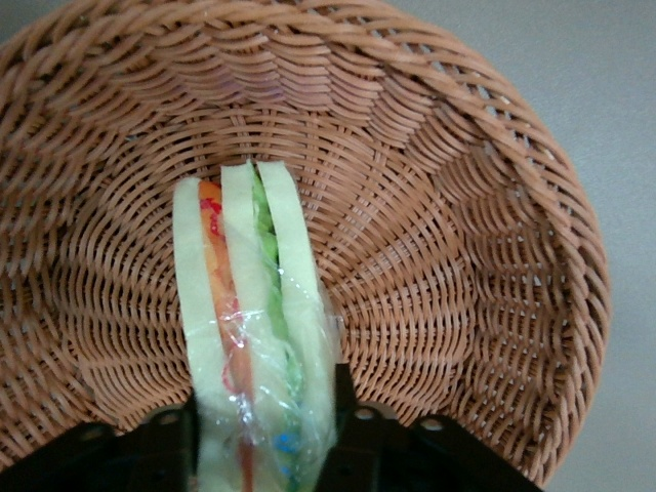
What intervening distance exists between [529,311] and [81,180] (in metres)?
0.21

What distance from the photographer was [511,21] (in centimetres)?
17.5

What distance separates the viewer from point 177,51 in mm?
137

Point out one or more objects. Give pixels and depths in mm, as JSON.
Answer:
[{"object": "sandwich", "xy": [251, 296], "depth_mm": 137}, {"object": "basket", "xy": [441, 256], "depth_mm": 192}]

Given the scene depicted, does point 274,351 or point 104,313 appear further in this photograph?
point 104,313

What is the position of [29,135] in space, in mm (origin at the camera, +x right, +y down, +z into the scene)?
(-114, -44, 150)

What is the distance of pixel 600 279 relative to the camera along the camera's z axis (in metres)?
0.15

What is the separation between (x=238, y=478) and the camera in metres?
0.13

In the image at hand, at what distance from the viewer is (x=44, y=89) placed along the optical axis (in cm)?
13.6

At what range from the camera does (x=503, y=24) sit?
6.92 inches

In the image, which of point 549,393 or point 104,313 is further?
point 104,313

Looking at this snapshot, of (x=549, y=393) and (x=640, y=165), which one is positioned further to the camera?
(x=640, y=165)

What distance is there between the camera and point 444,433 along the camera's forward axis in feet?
0.34

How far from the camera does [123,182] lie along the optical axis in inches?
7.25

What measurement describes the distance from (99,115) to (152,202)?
0.04 m

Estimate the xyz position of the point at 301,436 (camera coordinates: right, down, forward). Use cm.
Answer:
(-1.0, 6.1, 13.1)

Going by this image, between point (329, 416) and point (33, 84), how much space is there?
150 mm

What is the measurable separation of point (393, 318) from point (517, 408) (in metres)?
0.07
